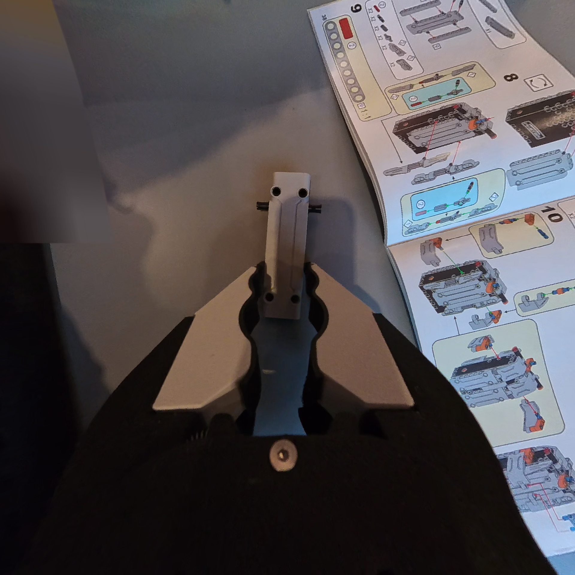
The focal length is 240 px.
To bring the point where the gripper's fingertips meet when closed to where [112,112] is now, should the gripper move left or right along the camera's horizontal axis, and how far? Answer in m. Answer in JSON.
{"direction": "left", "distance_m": 0.127}

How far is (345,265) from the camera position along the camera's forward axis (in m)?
0.155

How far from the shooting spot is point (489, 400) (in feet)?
0.451

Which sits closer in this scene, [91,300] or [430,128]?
[430,128]

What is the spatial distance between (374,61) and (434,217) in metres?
0.117

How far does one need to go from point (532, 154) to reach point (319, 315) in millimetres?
153

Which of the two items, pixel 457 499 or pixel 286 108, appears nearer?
pixel 457 499

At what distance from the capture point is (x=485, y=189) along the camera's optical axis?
0.138 m

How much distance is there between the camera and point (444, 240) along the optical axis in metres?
0.146

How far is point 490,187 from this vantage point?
0.451 feet

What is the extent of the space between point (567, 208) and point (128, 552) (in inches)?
9.27

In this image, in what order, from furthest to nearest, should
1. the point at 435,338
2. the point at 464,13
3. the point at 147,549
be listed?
the point at 464,13 > the point at 435,338 > the point at 147,549

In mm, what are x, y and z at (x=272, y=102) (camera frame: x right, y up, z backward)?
(-10, 130, -169)

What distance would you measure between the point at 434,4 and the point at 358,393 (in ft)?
0.847

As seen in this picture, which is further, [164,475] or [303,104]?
[303,104]

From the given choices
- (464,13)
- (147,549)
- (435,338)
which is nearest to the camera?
(147,549)

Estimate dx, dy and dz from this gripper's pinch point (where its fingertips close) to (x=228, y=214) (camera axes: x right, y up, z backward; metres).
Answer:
(-0.038, 0.036, -0.010)

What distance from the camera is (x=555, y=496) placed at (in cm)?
13.1

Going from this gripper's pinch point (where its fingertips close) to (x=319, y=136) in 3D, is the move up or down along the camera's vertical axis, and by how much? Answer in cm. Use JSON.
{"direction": "up", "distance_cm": 9.0}

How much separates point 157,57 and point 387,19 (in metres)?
0.167

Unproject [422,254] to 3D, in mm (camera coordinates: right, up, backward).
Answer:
(81, 20, -144)

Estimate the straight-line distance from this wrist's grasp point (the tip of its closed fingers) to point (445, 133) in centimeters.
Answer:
12.1

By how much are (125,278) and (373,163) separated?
0.575 ft

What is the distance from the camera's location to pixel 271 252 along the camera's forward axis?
147 mm

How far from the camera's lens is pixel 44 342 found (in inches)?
5.96

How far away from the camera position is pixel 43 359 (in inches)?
5.84

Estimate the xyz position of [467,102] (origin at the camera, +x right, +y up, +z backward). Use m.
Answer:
(0.107, 0.110, -0.144)
